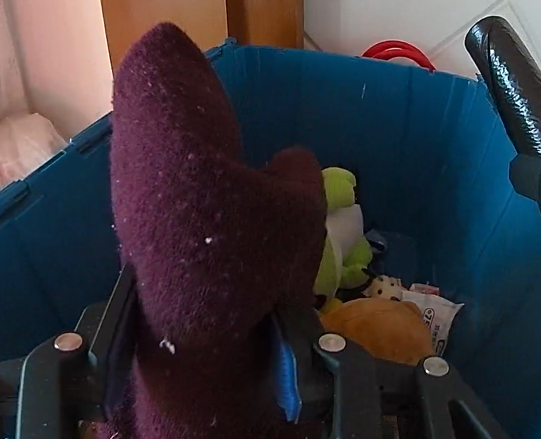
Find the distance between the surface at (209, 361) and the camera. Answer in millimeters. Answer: 87mm
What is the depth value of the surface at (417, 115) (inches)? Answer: 19.7in
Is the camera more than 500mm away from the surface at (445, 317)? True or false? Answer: false
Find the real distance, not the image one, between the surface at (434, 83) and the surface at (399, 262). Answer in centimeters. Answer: 28.7cm
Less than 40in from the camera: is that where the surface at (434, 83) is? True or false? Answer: true
